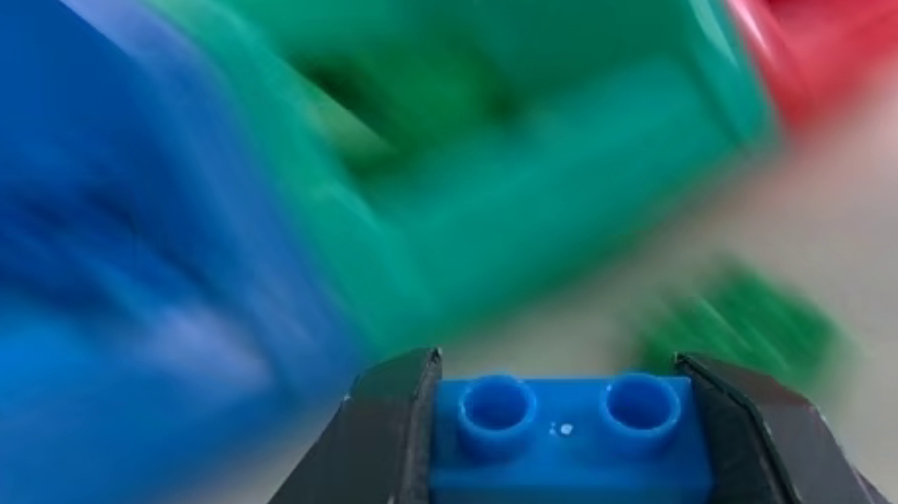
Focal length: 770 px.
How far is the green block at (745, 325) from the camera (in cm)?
17.4
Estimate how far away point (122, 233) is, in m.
0.211
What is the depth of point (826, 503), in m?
0.067
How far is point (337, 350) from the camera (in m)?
0.140
